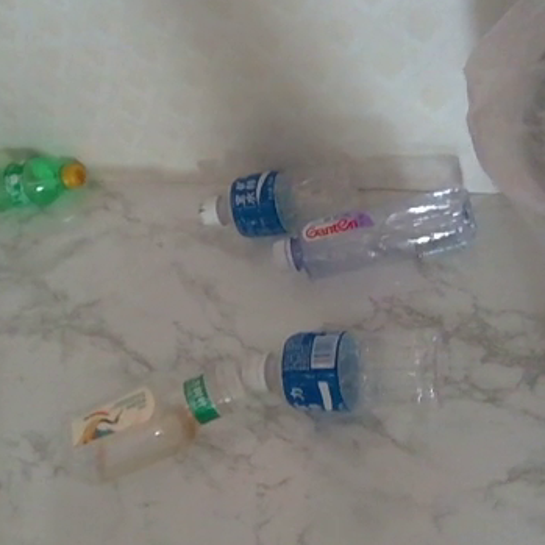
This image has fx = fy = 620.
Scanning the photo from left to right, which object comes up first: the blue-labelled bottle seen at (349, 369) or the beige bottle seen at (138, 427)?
the beige bottle
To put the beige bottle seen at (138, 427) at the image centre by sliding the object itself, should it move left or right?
right
